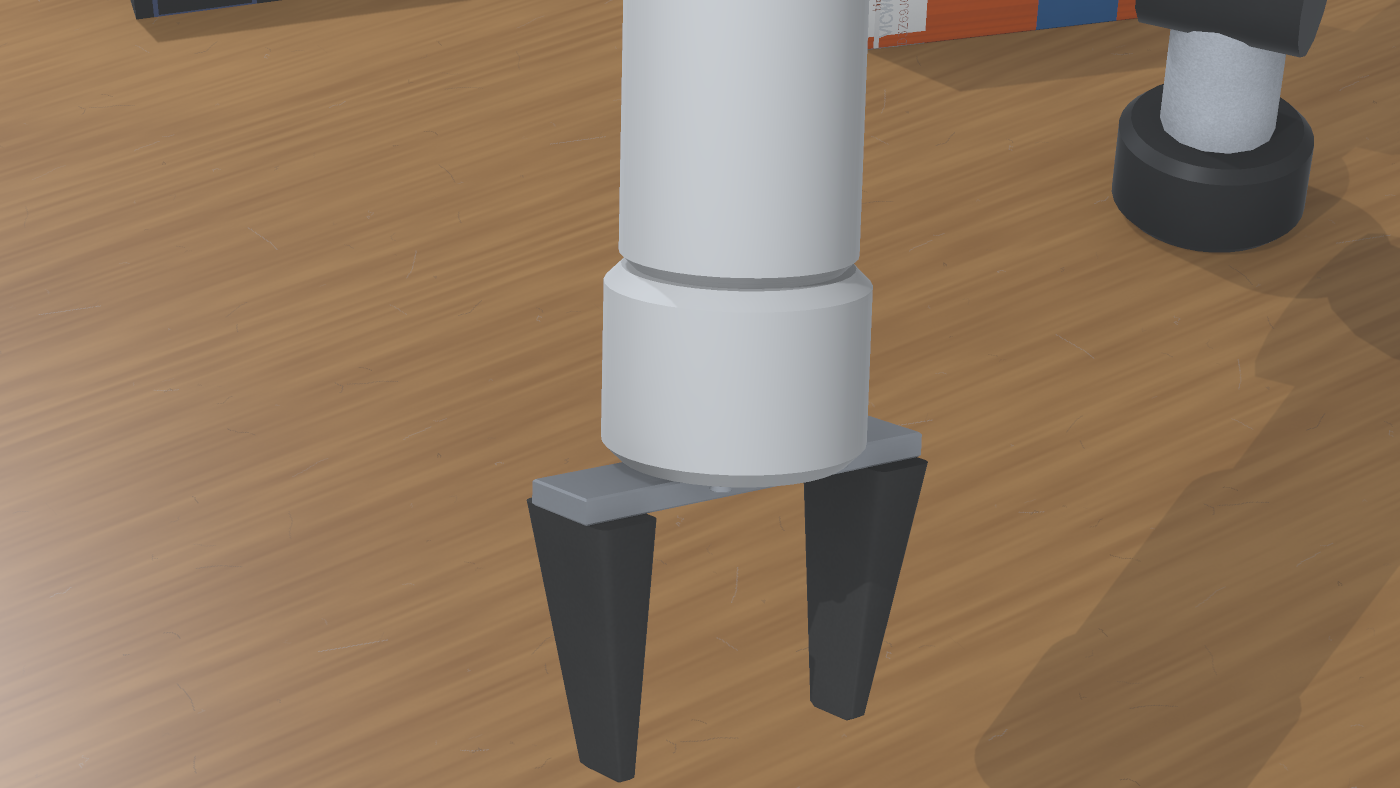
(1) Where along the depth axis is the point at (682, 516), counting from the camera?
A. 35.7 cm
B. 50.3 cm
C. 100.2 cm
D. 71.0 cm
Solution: C.
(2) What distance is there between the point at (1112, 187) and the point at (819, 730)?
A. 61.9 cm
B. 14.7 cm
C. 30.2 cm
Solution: C.
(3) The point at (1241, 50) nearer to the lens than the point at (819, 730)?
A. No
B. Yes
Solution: A.
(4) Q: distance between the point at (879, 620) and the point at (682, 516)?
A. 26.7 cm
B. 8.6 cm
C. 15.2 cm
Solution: A.
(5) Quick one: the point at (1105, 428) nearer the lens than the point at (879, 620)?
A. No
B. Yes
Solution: A.
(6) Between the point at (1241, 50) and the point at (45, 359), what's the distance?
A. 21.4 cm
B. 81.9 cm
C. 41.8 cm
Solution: C.
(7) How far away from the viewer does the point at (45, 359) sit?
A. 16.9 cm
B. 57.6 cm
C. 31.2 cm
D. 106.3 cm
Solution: D.
